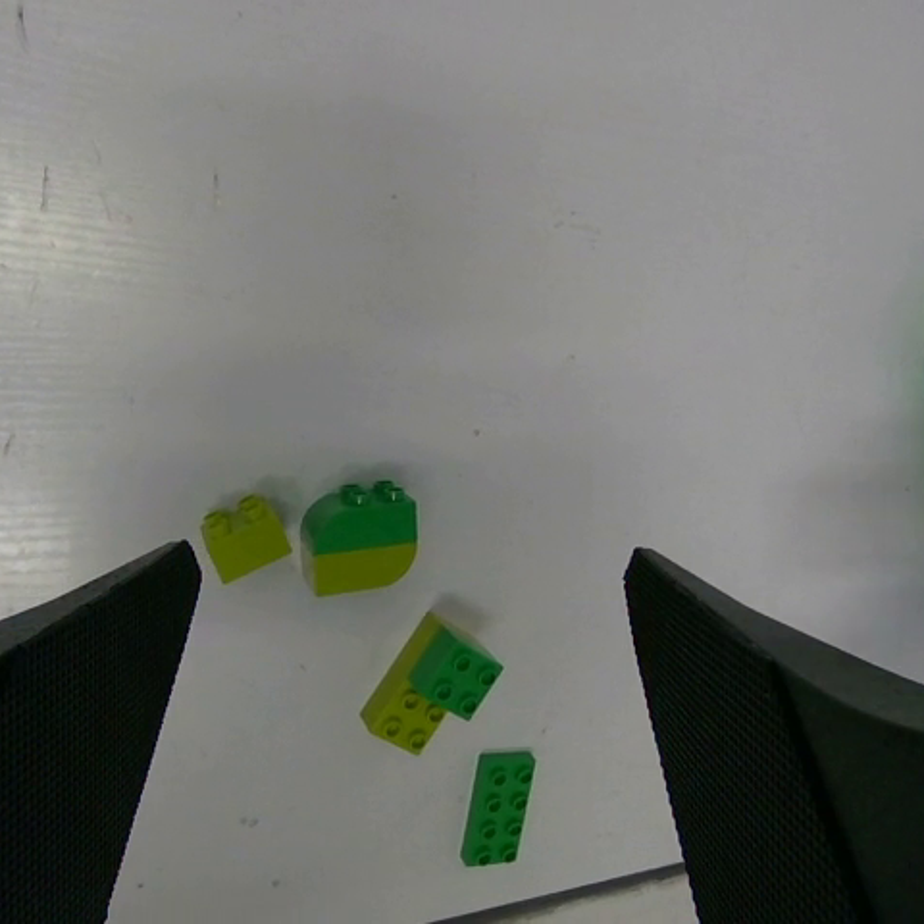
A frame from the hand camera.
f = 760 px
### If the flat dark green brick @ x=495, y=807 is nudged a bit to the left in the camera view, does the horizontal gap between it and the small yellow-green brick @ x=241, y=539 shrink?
Yes

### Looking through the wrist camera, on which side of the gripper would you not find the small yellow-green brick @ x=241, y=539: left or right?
Right

